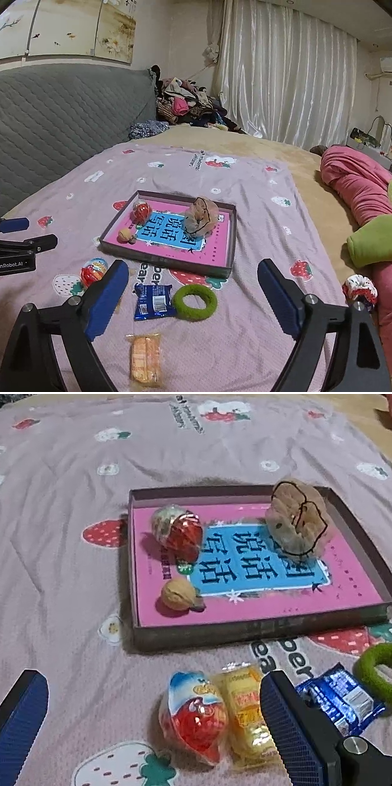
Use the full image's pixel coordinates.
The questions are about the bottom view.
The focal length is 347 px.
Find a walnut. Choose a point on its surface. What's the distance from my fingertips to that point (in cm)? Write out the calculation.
Where the fingertips would meet: at (156, 673), depth ≈ 13.1 cm
Walnut: at (177, 596), depth ≈ 34.1 cm
Ahead = object depth - fingertip depth = 34.1 - 13.1 = 21.0 cm
Right of the fingertips ≈ 2.1 cm
Down from the fingertips ≈ -2.2 cm
Distance = sqrt(ahead^2 + right^2 + down^2) = sqrt(21.0^2 + 2.1^2 + (-2.2)^2) = 21.2 cm
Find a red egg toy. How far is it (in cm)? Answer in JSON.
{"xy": [176, 530], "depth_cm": 38.2}
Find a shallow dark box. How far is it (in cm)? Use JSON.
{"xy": [374, 567], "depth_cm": 37.6}
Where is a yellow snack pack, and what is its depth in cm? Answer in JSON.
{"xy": [246, 718], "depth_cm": 24.4}
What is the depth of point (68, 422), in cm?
70.1
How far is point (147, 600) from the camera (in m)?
0.36
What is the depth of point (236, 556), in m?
0.41
